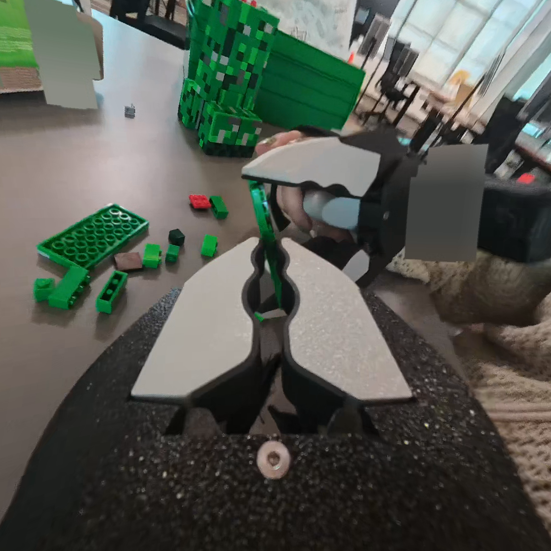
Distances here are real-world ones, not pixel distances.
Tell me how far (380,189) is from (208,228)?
0.143 m

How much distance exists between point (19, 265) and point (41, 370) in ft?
0.228

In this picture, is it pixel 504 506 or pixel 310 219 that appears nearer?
pixel 504 506

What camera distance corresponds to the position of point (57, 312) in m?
0.155

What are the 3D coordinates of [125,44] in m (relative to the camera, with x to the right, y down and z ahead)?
(-0.274, -0.426, 0.494)

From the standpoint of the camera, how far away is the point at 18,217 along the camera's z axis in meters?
0.183

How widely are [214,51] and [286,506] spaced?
370mm

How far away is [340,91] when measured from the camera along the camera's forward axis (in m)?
0.471

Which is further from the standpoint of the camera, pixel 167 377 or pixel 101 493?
pixel 167 377

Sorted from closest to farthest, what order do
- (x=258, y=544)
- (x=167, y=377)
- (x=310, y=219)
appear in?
(x=258, y=544), (x=167, y=377), (x=310, y=219)

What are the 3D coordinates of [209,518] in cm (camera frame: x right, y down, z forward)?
(-1.0, 3.6, 4.5)

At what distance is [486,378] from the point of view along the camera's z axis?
0.293 meters

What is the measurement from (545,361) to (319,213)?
25.0 centimetres

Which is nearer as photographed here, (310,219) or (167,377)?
(167,377)

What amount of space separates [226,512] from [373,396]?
0.121ft

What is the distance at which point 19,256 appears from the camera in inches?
6.57

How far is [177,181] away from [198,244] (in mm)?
90

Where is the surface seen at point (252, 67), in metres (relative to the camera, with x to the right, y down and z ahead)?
(-0.026, -0.241, 0.314)

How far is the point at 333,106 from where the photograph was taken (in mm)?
488

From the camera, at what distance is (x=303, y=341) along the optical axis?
0.255 feet

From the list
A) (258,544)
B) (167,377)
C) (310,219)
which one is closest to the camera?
(258,544)

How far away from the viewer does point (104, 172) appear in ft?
0.801

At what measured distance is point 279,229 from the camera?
28.2 cm
